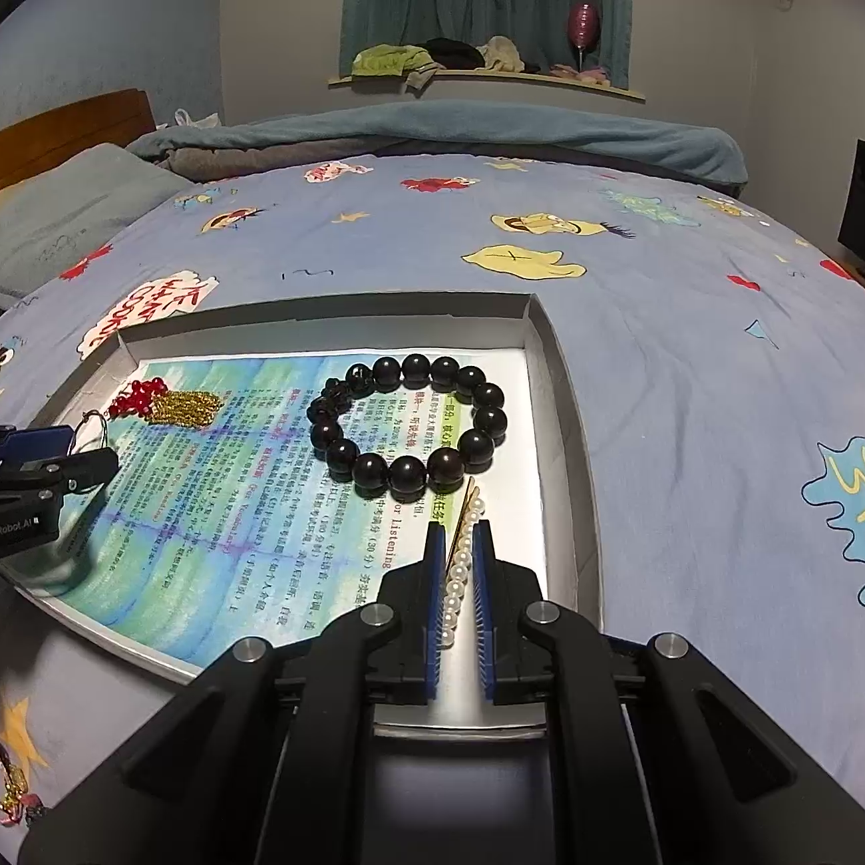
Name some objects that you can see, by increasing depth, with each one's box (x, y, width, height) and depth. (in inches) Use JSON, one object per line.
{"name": "black bead bracelet", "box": [306, 354, 202, 146], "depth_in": 6.0}
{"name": "red bead gold tassel", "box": [108, 377, 115, 52], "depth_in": 8.0}
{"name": "gray shallow box", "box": [29, 292, 573, 445], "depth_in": 8.3}
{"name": "blue blanket", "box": [129, 100, 619, 86], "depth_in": 28.4}

